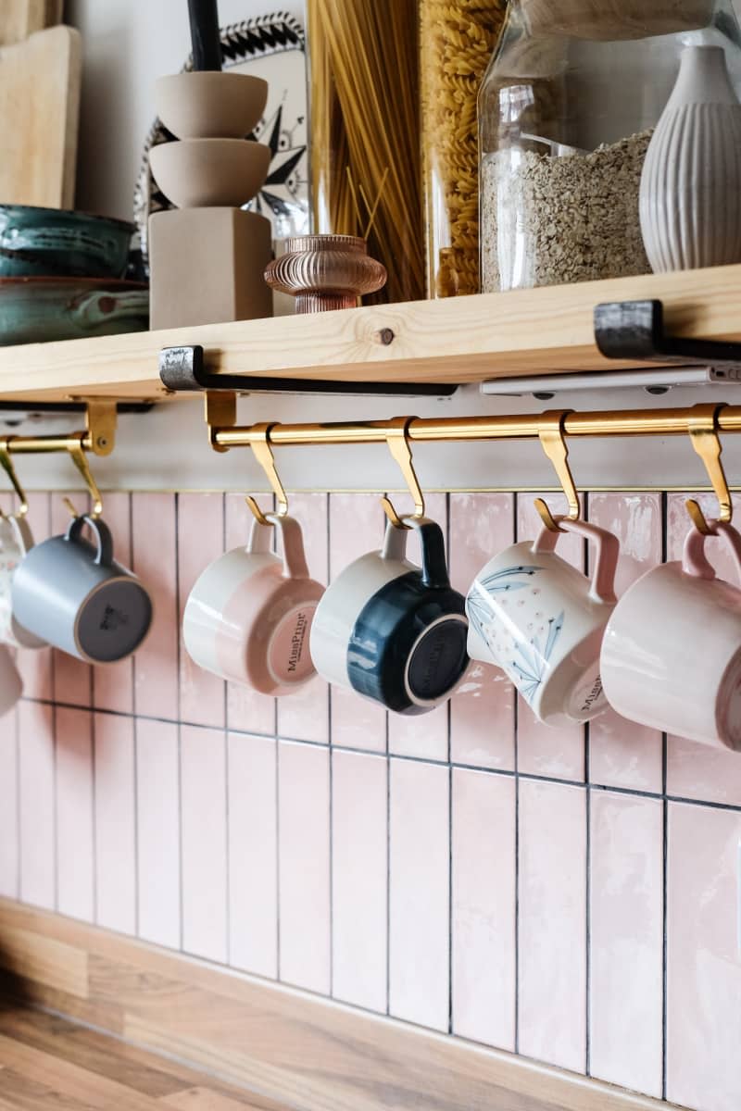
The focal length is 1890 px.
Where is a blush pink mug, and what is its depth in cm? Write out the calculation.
Pixel: (256, 611)
Edge pixels: (243, 682), (276, 513)
Apparent span = √((276 - 243)² + (682 - 513)²) = 172 px
Actual span ≈ 10.4 cm
Distance from the camera = focal length × actual span / apparent span = 1890 × 10.4 / 172 = 114.3 cm
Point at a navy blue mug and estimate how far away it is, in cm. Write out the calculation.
Pixel: (394, 626)
Edge pixels: (384, 705), (408, 518)
Apparent span = √((408 - 384)² + (705 - 518)²) = 189 px
Actual span ≈ 10.7 cm
Distance from the camera = focal length × actual span / apparent span = 1890 × 10.7 / 189 = 107.0 cm
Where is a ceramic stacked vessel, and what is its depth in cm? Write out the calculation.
Pixel: (209, 202)
Edge pixels: (207, 322), (211, 71)
Apparent span = √((211 - 207)² + (322 - 71)²) = 251 px
Actual span ≈ 14.6 cm
Distance from the camera = focal length × actual span / apparent span = 1890 × 14.6 / 251 = 109.9 cm
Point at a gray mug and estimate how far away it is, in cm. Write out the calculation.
Pixel: (81, 595)
Edge pixels: (33, 548), (134, 650)
Apparent span = √((134 - 33)² + (650 - 548)²) = 144 px
Actual span ≈ 9.6 cm
Distance from the camera = focal length × actual span / apparent span = 1890 × 9.6 / 144 = 126.0 cm
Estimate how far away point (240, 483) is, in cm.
132.0
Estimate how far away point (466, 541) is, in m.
1.194
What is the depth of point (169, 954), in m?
1.388
